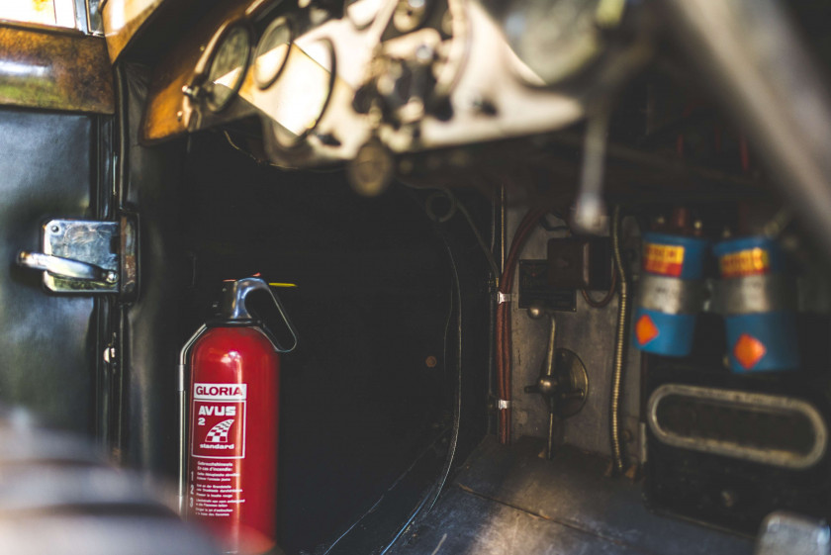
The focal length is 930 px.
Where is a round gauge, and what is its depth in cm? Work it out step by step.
Position in the image: (303, 90)
Endpoints: (283, 145), (320, 40)
Span in pixels = √((320 − 283)² + (145 − 40)²) = 111 px
Physical span ≈ 11.1 cm
Distance = focal length × physical span ÷ span in pixels = 930 × 11.1 ÷ 111 = 93.0 cm
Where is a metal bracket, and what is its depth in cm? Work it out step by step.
Position in the image: (88, 256)
Endpoints: (18, 255), (138, 258)
Span in pixels = √((138 − 18)² + (258 − 255)²) = 120 px
Physical span ≈ 14.4 cm
Distance = focal length × physical span ÷ span in pixels = 930 × 14.4 ÷ 120 = 111.6 cm
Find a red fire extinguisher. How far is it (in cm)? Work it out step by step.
Position in the image: (232, 421)
Endpoints: (229, 552), (236, 281)
Span in pixels = √((236 − 229)² + (552 − 281)²) = 271 px
Physical span ≈ 33.7 cm
Distance = focal length × physical span ÷ span in pixels = 930 × 33.7 ÷ 271 = 115.6 cm
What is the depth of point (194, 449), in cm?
114.5
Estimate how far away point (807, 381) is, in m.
0.92
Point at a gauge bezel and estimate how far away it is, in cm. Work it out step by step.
Position in the image: (323, 109)
Endpoints: (286, 148), (336, 52)
Span in pixels = √((336 − 286)² + (148 − 52)²) = 108 px
Physical span ≈ 11.0 cm
Distance = focal length × physical span ÷ span in pixels = 930 × 11.0 ÷ 108 = 94.7 cm
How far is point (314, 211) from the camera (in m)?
1.29
